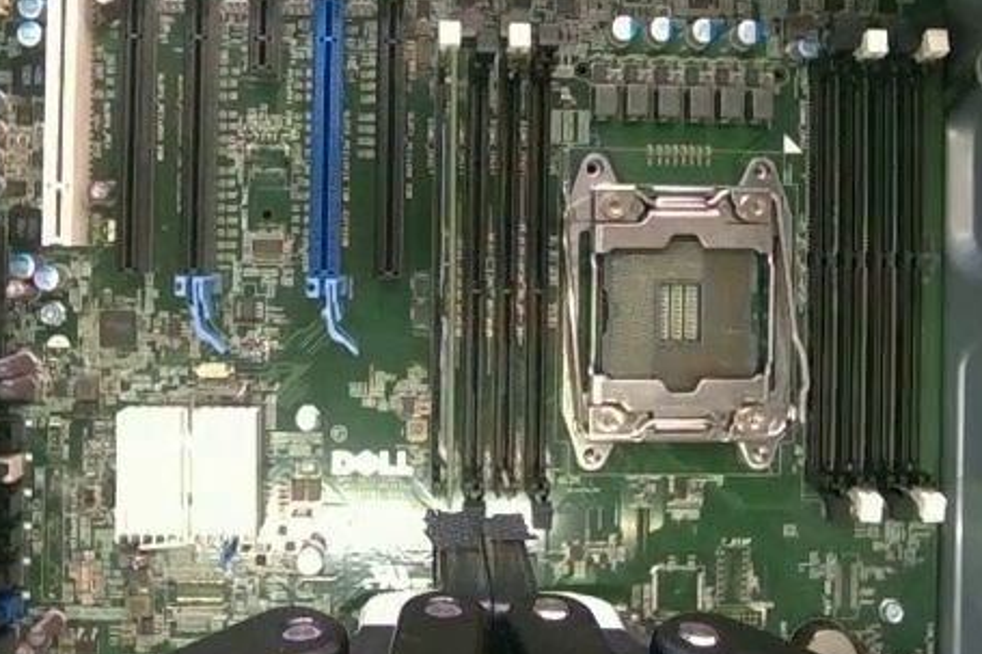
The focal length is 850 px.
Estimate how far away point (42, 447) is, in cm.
27.5
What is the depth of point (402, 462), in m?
0.279
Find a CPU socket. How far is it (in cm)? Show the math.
Pixel: (680, 307)
Opposite edges: (682, 187), (685, 442)
Size in pixels = sqrt((685 - 682)**2 + (442 - 187)**2) = 255 px
Real size ~ 8.4 cm
Distance = focal length * real size / size in pixels = 850 * 8.4 / 255 = 28.0 cm
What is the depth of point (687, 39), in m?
0.283
